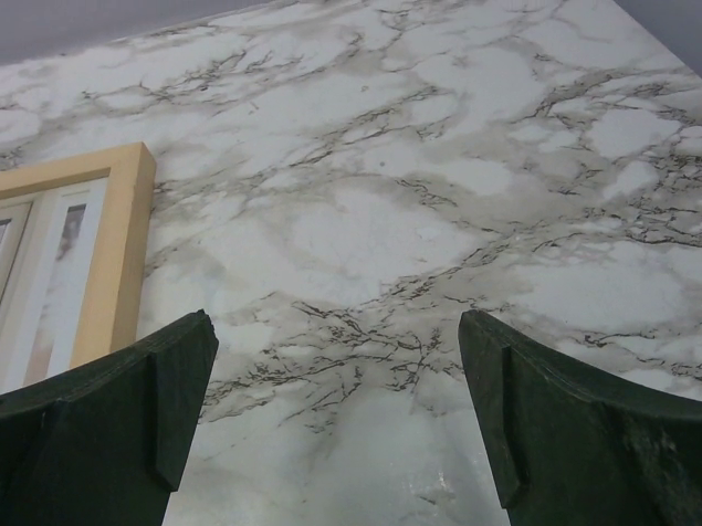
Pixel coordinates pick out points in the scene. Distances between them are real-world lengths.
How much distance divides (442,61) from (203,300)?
25.8 centimetres

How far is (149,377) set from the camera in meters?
0.10

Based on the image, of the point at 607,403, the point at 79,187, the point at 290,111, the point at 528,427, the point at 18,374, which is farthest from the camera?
the point at 290,111

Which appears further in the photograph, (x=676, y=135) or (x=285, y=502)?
(x=676, y=135)

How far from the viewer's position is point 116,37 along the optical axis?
0.44 meters

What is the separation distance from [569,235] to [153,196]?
26.4cm

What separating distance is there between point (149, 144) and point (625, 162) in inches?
12.94

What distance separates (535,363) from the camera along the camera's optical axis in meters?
0.10

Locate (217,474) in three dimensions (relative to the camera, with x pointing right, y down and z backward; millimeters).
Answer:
(-59, 94, -190)

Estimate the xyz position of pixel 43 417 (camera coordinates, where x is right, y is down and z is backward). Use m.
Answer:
(-0.049, 0.025, -0.068)

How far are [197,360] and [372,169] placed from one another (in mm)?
187

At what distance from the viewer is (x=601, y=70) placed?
0.31 m

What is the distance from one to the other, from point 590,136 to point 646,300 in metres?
0.12

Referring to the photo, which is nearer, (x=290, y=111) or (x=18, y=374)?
(x=18, y=374)

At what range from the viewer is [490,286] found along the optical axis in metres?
0.23

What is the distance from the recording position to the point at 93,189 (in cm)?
28.9

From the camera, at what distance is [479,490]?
0.17 m

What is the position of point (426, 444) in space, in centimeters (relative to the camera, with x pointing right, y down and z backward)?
(3.3, 7.9, -18.7)

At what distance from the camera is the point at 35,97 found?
0.39 meters

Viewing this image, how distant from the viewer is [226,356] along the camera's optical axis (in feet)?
0.73

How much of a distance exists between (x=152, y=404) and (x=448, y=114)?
272 millimetres

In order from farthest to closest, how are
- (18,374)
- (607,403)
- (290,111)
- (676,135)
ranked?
(290,111)
(676,135)
(18,374)
(607,403)

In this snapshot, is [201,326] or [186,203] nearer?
[201,326]
